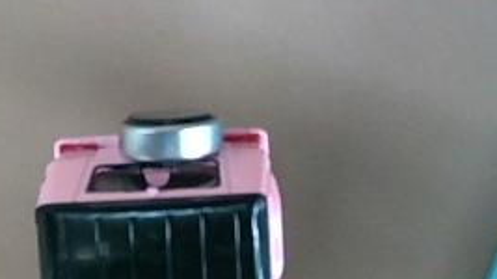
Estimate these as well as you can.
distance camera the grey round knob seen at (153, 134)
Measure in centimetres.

Somewhere near 14.7 centimetres.

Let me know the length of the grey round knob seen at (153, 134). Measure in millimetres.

I'd put the grey round knob seen at (153, 134) at 20 millimetres.

